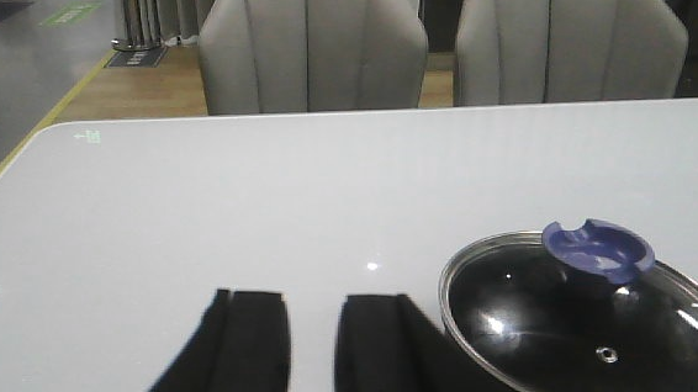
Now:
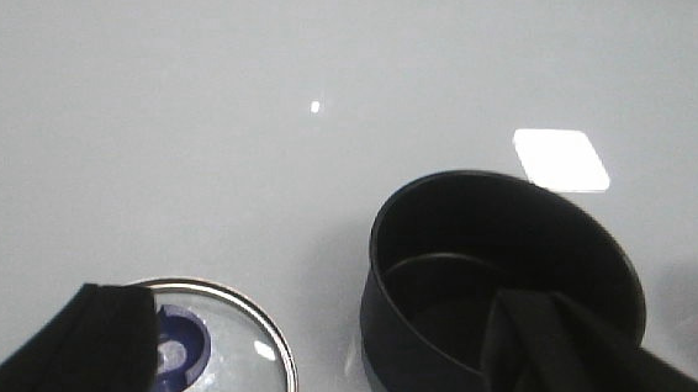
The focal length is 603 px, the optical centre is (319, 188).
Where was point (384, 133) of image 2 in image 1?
[442, 232]
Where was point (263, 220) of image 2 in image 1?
[333, 313]
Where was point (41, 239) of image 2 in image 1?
[126, 343]
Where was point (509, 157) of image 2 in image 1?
hidden
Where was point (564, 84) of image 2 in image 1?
[614, 178]
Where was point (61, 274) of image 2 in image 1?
[144, 372]
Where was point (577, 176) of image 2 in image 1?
hidden
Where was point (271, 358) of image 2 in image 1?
out of view
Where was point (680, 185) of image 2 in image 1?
out of view
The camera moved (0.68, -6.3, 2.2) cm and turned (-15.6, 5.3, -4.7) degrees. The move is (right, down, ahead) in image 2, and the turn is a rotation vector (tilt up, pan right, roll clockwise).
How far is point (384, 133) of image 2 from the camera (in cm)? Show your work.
Match in image 1: (442, 232)
Lens distortion: small
Without the rotation = (442, 232) rotated by (15.6, -5.3, 4.7) degrees = (389, 75)
Shift in y = 75 - 133 = -58 px
Pixels from centre = 75 - 188 = -113 px
Depth = (focal length * move down - pixels from centre * move ahead) / shift = (603 * (-6.3) - (-113) * 2.2) / (-58) = (-3798.9 - (-248.6)) / (-58) = -3550.3 / (-58) = 61.2 cm
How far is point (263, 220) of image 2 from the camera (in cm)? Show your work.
Match in image 1: (333, 313)
Lens distortion: small
Without the rotation = (333, 313) rotated by (15.6, -5.3, 4.7) degrees = (274, 146)
Shift in y = 146 - 220 = -74 px
Pixels from centre = 146 - 188 = -42 px
Depth = (focal length * move down - pixels from centre * move ahead) / shift = (603 * (-6.3) - (-42) * 2.2) / (-74) = (-3798.9 - (-92.4)) / (-74) = -3706.5 / (-74) = 50.1 cm
